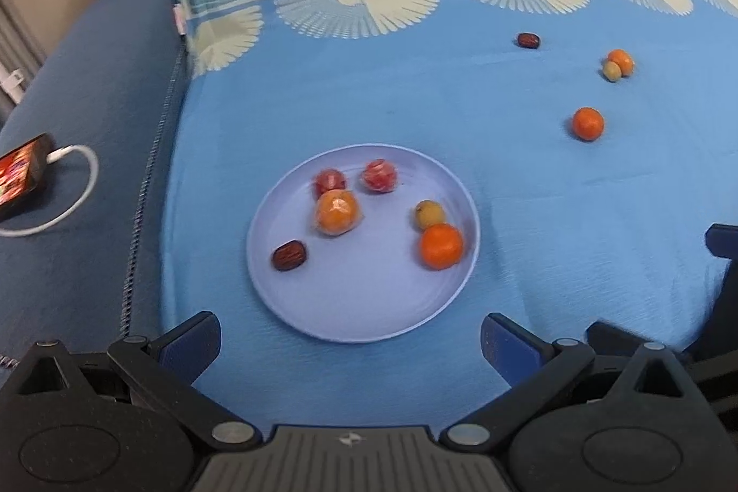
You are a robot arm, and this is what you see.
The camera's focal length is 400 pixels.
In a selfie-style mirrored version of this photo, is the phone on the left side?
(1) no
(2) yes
1
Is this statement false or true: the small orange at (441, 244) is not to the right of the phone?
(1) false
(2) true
1
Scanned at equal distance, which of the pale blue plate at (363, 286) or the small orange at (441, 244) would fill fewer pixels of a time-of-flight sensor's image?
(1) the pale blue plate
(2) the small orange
2
